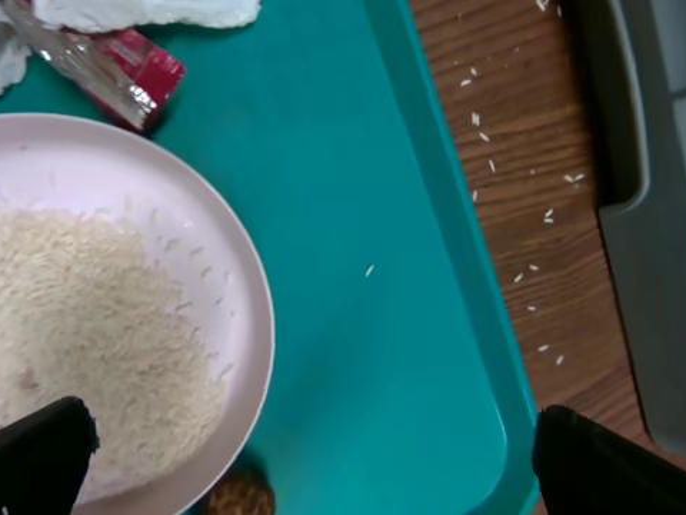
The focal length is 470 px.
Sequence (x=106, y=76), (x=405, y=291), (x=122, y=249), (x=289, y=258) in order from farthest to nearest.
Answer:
(x=405, y=291)
(x=289, y=258)
(x=122, y=249)
(x=106, y=76)

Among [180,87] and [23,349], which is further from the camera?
[180,87]

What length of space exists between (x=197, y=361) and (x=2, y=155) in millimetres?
119

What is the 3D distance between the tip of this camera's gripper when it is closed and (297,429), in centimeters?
15.3

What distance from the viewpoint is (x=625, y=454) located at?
74mm

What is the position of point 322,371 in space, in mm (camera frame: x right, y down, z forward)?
(-11, 59, 240)

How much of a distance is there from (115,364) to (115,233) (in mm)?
58

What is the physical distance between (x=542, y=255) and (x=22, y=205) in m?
0.27

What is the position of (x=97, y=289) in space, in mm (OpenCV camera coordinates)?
(-108, 14, 197)

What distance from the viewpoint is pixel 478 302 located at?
260 mm

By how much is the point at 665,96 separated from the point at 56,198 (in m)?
0.29

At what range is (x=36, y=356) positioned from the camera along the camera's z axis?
0.629ft

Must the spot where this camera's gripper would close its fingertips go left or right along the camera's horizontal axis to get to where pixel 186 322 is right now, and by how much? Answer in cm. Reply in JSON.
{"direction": "left", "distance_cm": 6.6}

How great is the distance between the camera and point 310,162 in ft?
0.77

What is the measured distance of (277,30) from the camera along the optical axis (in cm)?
22.5

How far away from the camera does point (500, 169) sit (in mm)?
270

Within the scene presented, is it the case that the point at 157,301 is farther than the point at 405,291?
No

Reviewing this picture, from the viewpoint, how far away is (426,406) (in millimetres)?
259

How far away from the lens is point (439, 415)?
0.859 feet

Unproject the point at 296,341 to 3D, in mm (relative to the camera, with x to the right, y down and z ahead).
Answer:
(-24, 43, 235)

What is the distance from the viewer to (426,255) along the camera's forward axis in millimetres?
256

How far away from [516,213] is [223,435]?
0.20m

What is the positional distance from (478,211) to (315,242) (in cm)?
9.7

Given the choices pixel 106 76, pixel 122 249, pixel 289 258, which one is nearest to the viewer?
pixel 106 76

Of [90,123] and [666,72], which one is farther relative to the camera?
[666,72]

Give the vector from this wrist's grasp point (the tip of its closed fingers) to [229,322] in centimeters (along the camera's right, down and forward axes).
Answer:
(-4.7, -0.3, 12.1)

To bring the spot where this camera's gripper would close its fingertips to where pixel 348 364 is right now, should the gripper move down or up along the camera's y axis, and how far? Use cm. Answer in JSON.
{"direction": "down", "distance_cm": 2.2}
